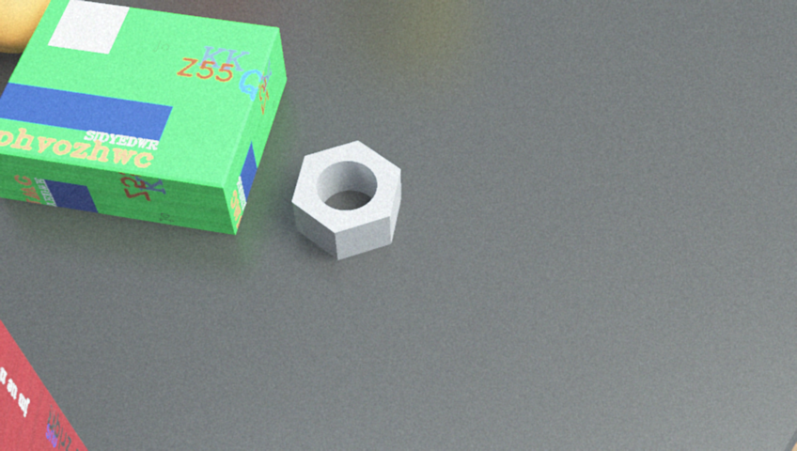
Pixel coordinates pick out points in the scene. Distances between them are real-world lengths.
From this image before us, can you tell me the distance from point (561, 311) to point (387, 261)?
0.192 ft

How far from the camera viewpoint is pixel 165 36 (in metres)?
0.37

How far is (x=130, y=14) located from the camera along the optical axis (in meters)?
0.38

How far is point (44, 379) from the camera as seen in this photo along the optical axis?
1.092ft

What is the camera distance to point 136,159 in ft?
1.12

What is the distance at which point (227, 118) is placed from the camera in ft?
1.15

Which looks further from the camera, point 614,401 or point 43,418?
point 614,401

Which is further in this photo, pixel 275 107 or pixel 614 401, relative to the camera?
pixel 275 107

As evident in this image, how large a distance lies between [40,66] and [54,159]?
41 millimetres

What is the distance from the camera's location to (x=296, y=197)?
1.143ft

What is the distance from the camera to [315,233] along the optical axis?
353mm

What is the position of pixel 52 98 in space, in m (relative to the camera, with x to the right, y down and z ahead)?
(-0.115, -0.042, 0.357)

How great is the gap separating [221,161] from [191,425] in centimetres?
8.3

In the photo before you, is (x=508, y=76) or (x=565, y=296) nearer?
(x=565, y=296)

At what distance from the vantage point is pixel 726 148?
37.9 centimetres

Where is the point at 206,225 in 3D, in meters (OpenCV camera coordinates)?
(-0.064, 0.000, 0.358)

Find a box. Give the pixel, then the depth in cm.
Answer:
(140, 114), 35.3 cm

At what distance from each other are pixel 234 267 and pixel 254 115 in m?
0.05
